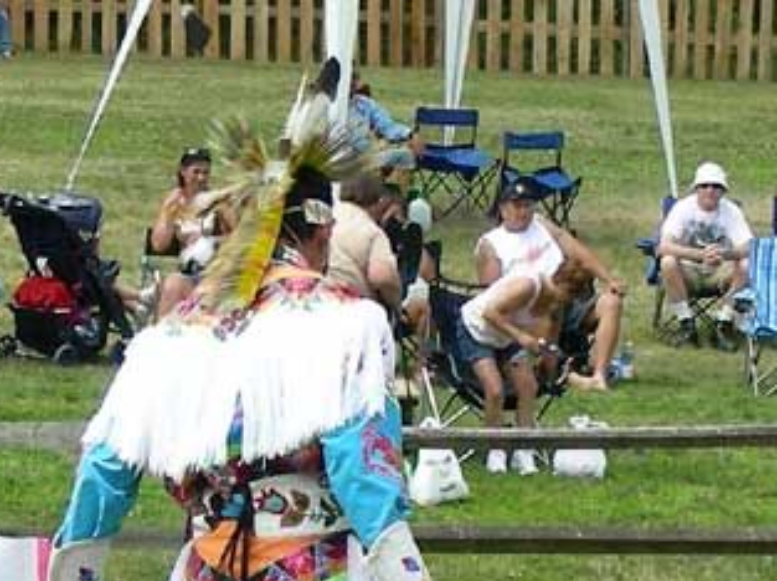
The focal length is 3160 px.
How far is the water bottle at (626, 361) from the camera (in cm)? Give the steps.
Opposite edges: (625, 341), (626, 381)
Physical size ≈ 23.7 cm
Size in the image = √((626 - 625)² + (381 - 341)²) = 40 px
Distance = focal length × physical size / size in the image = 3160 × 23.7 / 40 = 1872.3 cm
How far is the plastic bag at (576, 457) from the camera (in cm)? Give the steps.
Opposite edges: (582, 414), (582, 479)
Physical size ≈ 31.7 cm
Size in the image = 479 - 414 = 65 px
Distance = focal length × physical size / size in the image = 3160 × 31.7 / 65 = 1541.1 cm
